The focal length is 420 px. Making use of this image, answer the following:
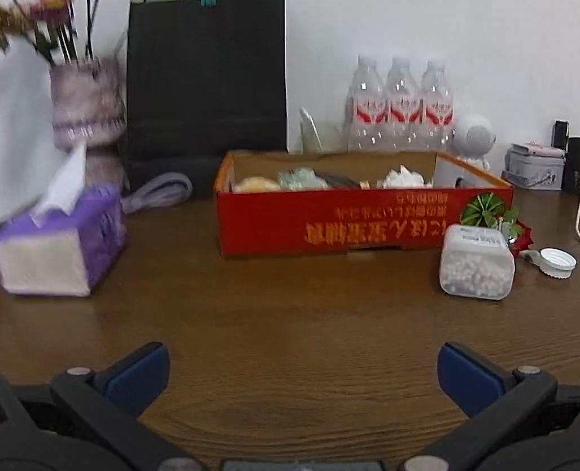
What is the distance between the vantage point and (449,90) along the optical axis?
2.275 ft

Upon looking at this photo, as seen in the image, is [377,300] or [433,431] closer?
[433,431]

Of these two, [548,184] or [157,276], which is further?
[548,184]

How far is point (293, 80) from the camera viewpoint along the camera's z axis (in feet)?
2.326

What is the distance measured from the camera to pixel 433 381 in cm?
24.5

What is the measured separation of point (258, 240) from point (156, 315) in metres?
0.138

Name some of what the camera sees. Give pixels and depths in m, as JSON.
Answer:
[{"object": "red box", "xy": [352, 225], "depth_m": 0.425}, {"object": "green-and-red bow", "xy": [493, 212], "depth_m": 0.429}, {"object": "white bottle cap", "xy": [557, 262], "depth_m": 0.362}, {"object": "bare wooden table", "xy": [307, 316], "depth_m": 0.326}]

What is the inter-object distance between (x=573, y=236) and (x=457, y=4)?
47.7 cm

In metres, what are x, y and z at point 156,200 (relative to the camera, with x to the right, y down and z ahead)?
(-0.199, -0.052, 0.605)

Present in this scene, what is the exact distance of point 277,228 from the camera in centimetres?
42.0

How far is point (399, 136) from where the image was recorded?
694mm

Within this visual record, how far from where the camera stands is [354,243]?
1.422 feet

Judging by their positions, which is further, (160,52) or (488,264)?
(160,52)

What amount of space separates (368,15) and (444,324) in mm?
587

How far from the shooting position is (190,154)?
24.88 inches

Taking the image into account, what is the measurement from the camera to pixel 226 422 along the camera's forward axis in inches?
8.66

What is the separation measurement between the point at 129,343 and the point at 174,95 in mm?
434

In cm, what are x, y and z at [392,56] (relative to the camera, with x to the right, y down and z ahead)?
(18.1, -32.3, 69.5)
